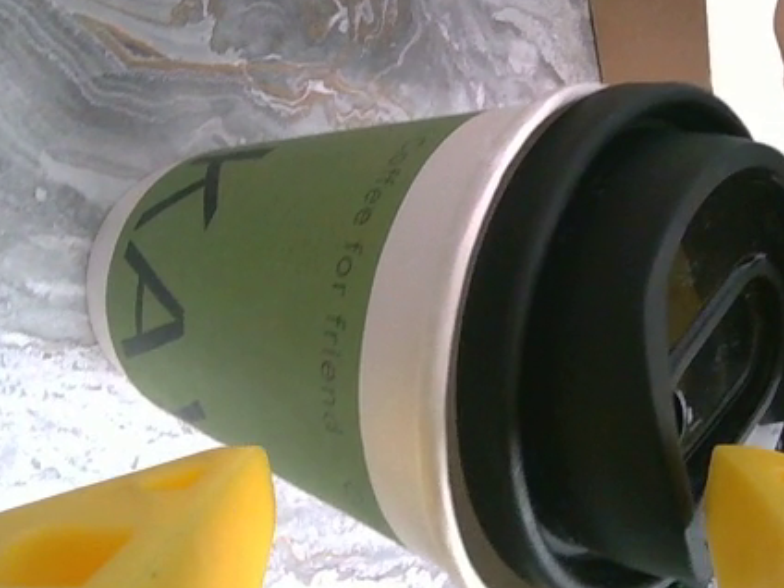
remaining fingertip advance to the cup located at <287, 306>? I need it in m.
0.022

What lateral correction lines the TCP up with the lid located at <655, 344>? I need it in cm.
right by 1.9

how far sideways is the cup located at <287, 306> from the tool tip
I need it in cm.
left by 3.0

